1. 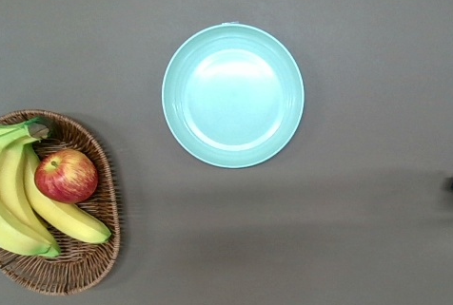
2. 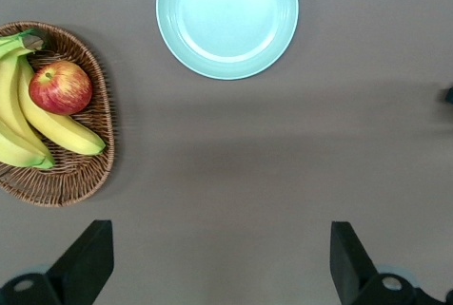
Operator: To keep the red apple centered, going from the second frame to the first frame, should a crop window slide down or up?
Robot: down
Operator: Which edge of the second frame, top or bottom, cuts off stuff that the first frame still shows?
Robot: top
